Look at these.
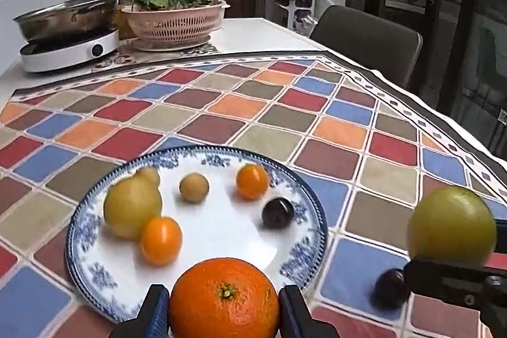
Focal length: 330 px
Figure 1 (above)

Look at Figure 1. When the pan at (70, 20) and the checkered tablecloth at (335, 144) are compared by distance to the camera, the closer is the checkered tablecloth.
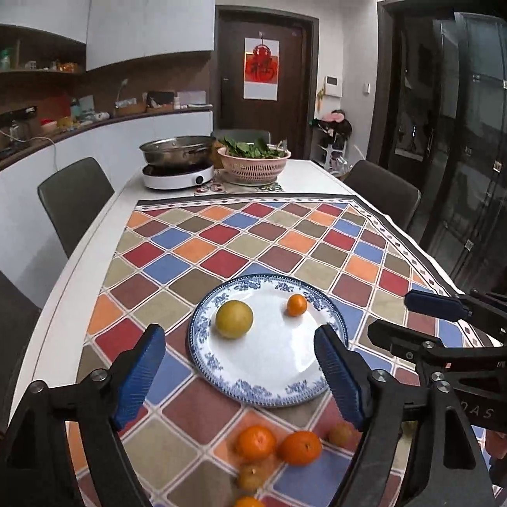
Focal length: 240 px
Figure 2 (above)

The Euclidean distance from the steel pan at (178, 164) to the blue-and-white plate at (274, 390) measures 67.4 centimeters.
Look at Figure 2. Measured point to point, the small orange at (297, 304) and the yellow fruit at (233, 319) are 9.9 centimeters apart.
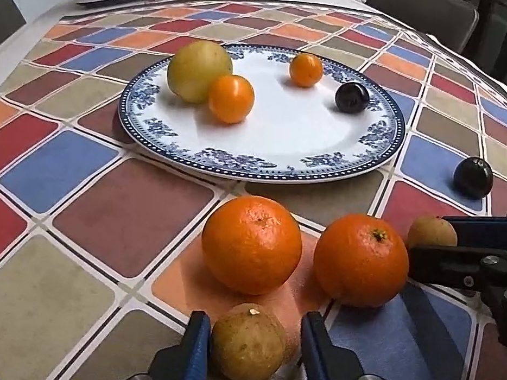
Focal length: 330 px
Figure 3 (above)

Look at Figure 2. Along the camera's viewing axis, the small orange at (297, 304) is 33.3 centimeters out.
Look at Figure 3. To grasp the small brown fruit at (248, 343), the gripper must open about 2.7 centimeters.
